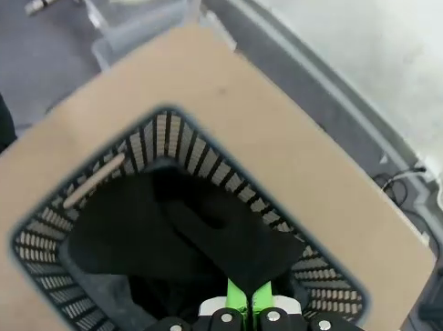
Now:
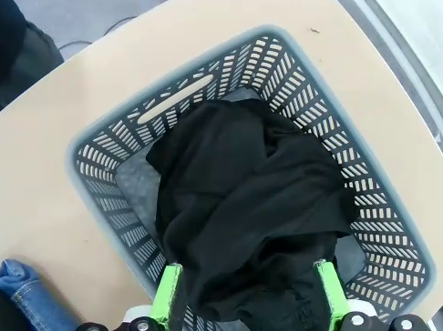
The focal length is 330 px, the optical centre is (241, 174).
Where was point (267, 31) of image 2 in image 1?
[164, 107]
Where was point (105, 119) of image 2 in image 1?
[31, 209]
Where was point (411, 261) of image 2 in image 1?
[346, 290]
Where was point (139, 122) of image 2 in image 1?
[64, 205]
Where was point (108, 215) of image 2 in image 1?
[48, 292]
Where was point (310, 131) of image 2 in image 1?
[225, 187]
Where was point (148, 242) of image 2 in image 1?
[93, 312]
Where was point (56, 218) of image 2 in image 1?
[14, 300]
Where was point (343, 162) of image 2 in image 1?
[259, 210]
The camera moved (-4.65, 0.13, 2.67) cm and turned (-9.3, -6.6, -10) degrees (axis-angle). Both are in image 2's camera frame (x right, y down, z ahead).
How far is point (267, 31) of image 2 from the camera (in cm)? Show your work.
Match in image 1: (164, 107)
Lens distortion: too large to triangulate
Estimated depth ≈ 27.6 cm
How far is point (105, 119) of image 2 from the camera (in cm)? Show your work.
Match in image 1: (31, 209)
Lens distortion: too large to triangulate
Estimated depth ≈ 24.6 cm
